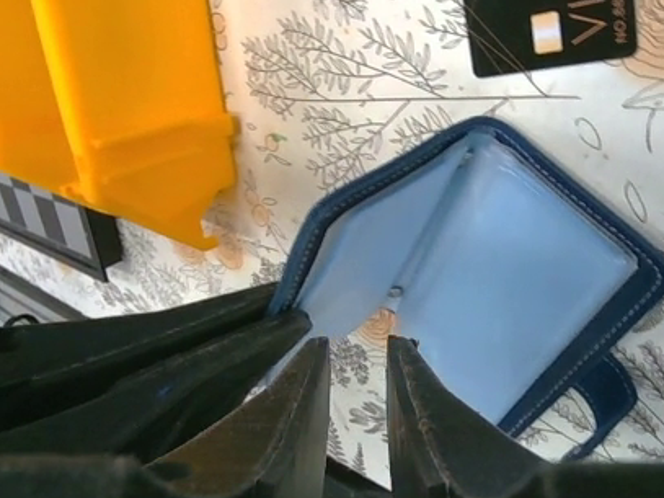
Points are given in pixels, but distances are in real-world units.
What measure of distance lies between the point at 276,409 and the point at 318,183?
19.3cm

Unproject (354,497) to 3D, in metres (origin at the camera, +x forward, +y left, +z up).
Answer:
(0.360, -0.013, -0.141)

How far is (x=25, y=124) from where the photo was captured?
1.120ft

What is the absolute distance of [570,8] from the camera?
18.1 centimetres

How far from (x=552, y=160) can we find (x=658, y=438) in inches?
3.95

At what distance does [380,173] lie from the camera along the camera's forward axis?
6.87 inches

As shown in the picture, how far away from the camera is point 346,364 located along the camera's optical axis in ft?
1.04

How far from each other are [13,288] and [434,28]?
0.62m

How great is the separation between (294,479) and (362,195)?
4.31 inches

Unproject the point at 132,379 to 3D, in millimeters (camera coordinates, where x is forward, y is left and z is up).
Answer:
(164, 50, -33)

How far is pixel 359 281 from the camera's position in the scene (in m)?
0.21

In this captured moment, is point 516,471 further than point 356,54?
No

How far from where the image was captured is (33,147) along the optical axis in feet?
1.14

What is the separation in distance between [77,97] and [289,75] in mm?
84

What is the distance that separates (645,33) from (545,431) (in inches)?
5.81

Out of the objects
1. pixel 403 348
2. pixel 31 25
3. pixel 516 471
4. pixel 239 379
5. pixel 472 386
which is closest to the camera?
pixel 516 471

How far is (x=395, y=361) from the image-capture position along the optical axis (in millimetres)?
123

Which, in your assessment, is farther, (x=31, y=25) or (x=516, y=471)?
(x=31, y=25)

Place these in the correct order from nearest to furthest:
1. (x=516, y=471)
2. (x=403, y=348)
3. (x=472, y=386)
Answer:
(x=516, y=471) → (x=403, y=348) → (x=472, y=386)

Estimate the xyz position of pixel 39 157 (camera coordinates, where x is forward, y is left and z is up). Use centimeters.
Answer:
(34.8, 15.5, 4.8)

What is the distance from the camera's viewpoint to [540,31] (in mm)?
189

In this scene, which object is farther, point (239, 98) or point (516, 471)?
point (239, 98)

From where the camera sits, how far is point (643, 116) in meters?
0.18
